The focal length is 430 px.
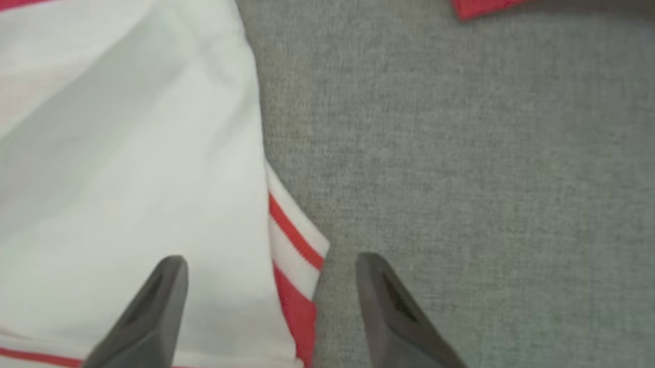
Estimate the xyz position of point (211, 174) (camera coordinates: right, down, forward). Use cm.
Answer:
(-3.5, -0.3, 12.8)

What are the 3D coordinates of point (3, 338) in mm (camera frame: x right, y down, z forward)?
(-105, 50, 119)

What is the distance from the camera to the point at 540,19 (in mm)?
147

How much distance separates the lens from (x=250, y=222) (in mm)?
126

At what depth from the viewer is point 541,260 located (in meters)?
0.132

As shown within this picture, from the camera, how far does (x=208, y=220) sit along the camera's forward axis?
0.127 metres

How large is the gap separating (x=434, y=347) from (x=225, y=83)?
0.309 feet

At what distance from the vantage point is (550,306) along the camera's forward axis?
0.426 ft

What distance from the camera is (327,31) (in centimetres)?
14.2

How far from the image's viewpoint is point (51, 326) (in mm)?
120

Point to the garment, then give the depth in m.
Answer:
(48, 139), 0.123 m

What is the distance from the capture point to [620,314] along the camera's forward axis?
0.430ft

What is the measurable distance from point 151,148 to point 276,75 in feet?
0.150

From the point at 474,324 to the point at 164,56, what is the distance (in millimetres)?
123
